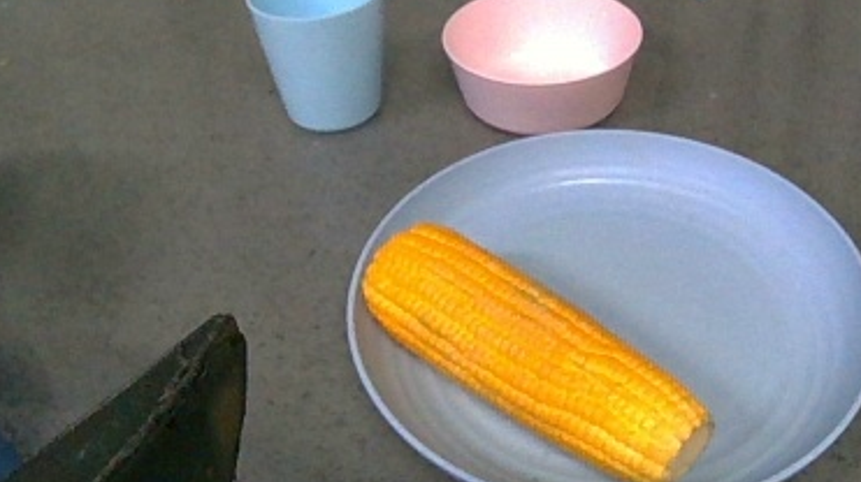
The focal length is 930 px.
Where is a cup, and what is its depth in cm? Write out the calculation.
Pixel: (319, 42)
Edges: (262, 48), (383, 44)
Span in pixels = √((383 - 262)² + (48 - 44)²) = 121 px
Real span ≈ 6.8 cm
Depth = focal length · real span / span in pixels = 930 · 6.8 / 121 = 52.3 cm
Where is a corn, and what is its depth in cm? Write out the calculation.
Pixel: (537, 358)
Edges: (379, 253), (692, 461)
Span in pixels = √((692 - 379)² + (461 - 253)²) = 376 px
Real span ≈ 15.5 cm
Depth = focal length · real span / span in pixels = 930 · 15.5 / 376 = 38.3 cm
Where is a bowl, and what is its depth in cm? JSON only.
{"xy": [541, 54], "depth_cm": 61.3}
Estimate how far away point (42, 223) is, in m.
0.493
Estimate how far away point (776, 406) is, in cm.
37.8
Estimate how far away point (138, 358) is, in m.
0.411
